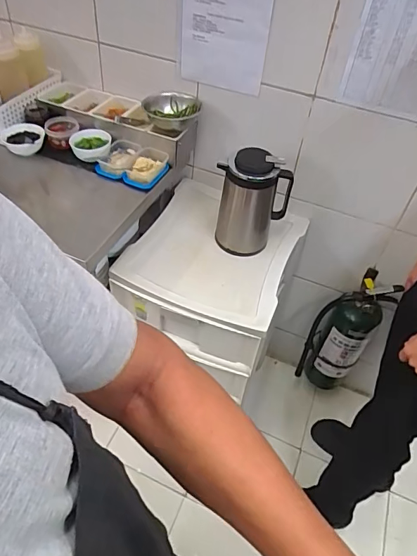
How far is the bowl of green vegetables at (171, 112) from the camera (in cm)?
113.7
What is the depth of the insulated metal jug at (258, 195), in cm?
108.0
